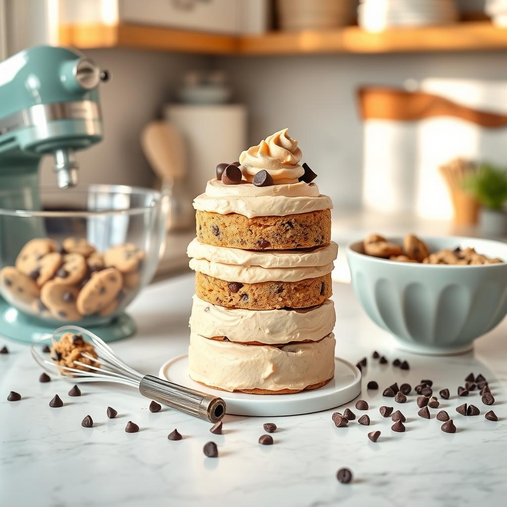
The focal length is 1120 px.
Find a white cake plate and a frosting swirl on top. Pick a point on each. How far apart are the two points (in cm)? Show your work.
White cake plate: pixel (276, 402), depth ≈ 86.4 cm
Frosting swirl on top: pixel (274, 159), depth ≈ 88.2 cm
Difference across the image ≈ 18.9 cm
Depth difference = 88.2 − 86.4 = 1.8 cm
Total distance = √(difference across the image² + depth difference²) = √(18.9² + 1.8²) = 19.0 cm
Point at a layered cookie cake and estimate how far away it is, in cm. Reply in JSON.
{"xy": [262, 275], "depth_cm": 86.0}
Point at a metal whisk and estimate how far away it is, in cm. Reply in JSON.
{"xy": [128, 377], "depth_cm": 91.3}
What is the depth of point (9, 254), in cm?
104.9
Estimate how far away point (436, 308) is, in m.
0.989
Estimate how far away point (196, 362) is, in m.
0.900
